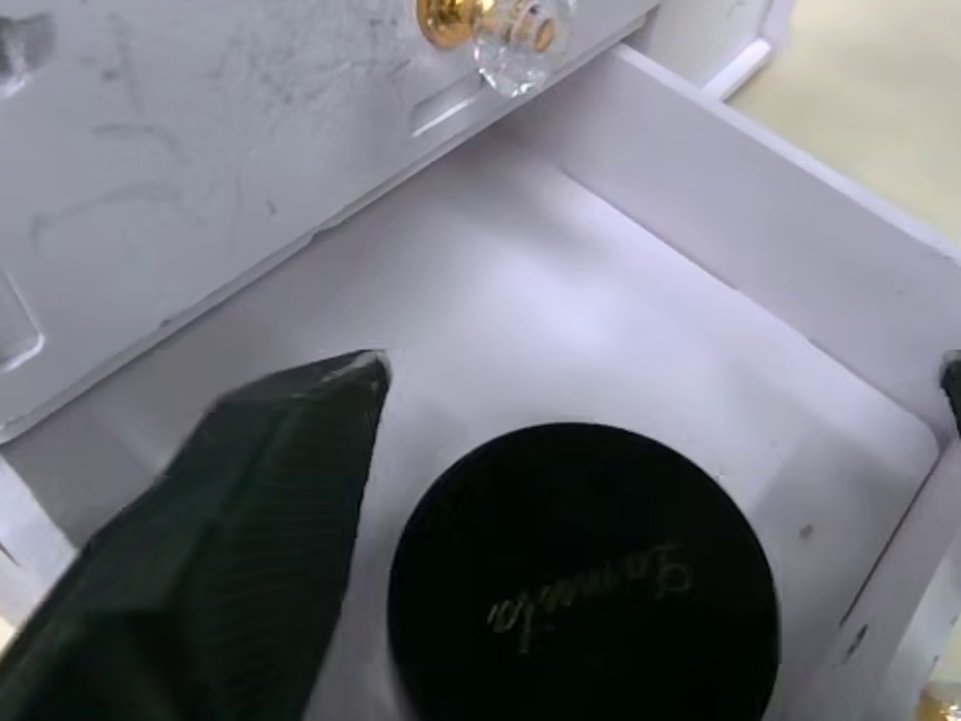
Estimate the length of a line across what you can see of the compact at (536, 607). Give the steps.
True size ≈ 5.1 cm
Opposite edges: (390, 607), (777, 607)
Size in pixels = 777 − 390 = 387 px
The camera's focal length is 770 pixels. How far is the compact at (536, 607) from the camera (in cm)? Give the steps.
Depth = focal length × true size / size in pixels = 770 × 5.1 / 387 = 10.1 cm
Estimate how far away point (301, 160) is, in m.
0.103
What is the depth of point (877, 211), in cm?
15.2
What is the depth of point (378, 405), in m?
0.099
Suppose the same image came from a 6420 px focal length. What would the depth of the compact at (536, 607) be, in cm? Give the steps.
Depth = focal length × true size / size in pixels = 6420 × 5.1 / 387 = 84.6 cm
